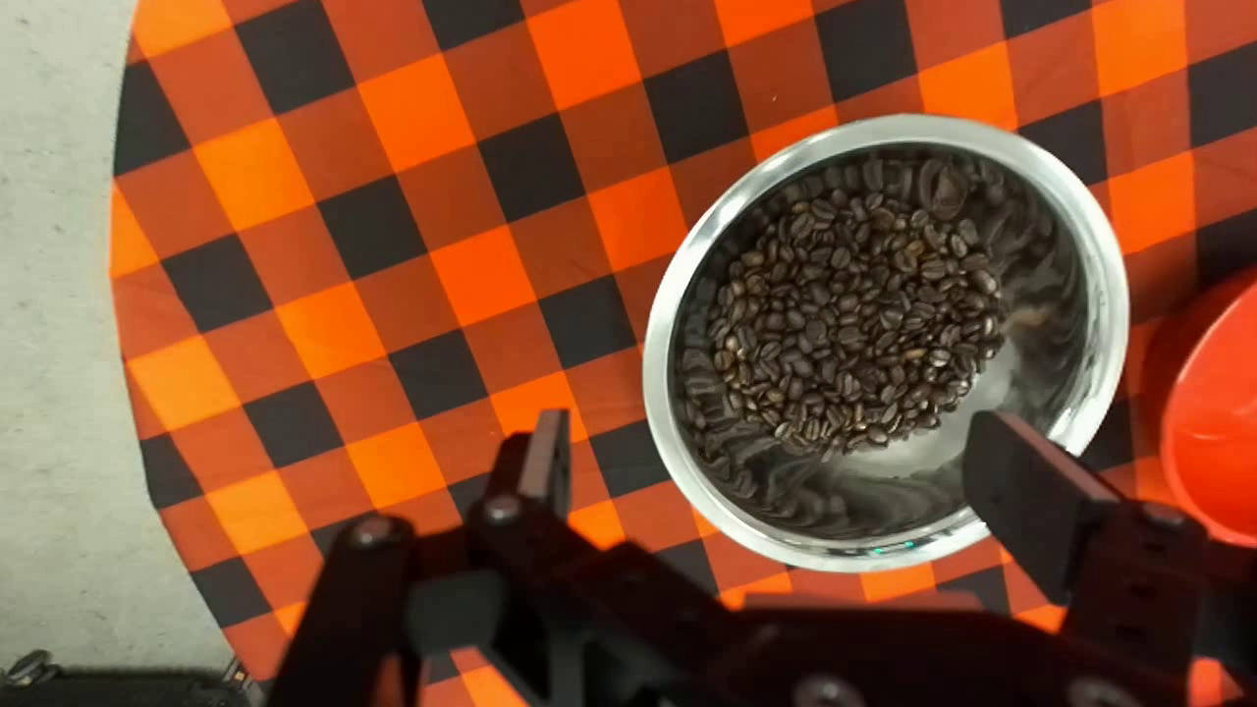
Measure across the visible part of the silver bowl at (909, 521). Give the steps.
Physical size ≈ 19.8 cm
Edges: (694, 506), (1070, 173)
Size in the image = √((1070 - 694)² + (506 - 173)²) = 502 px
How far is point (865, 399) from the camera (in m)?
0.353
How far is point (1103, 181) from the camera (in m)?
0.346
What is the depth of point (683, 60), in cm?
32.0
